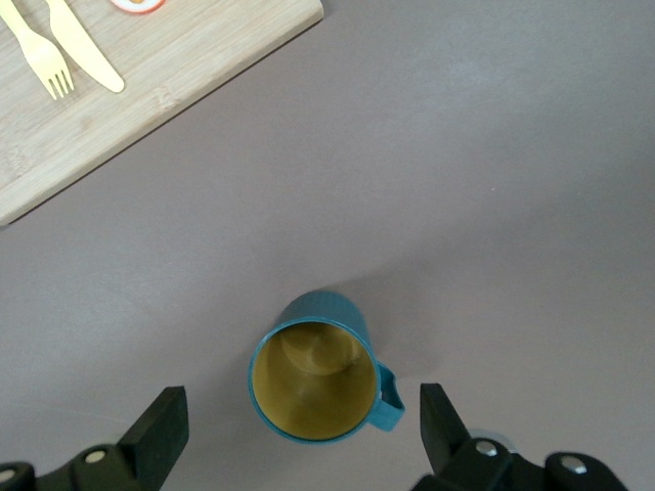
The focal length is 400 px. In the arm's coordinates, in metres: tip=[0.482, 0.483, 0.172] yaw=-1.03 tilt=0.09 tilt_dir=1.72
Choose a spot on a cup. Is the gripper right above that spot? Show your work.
Cup: pixel (319, 384)
Where the gripper would land: (332, 301)
Gap right in the picture ≈ -0.009 m
Gap up in the picture ≈ -0.063 m
Picture right, in the arm's axes = (cos(yaw), sin(yaw)) = (cos(-1.03), sin(-1.03)) = (0.515, -0.857)
Picture up, in the arm's axes = (-sin(yaw), cos(yaw)) = (0.857, 0.515)
Move = gap right * picture right + gap up * picture up = -0.009 * (0.515, -0.857) + (-0.063) * (0.857, 0.515) = (-0.059, -0.025) m
Target = tip + move = (0.482, 0.483) + (-0.059, -0.025) = (0.423, 0.458) m
Distance to move = sqrt((-0.059)^2 + (-0.025)^2) = 0.064 m
Lined up (within 0.02 m)? 0.064 >= 0.02, so no
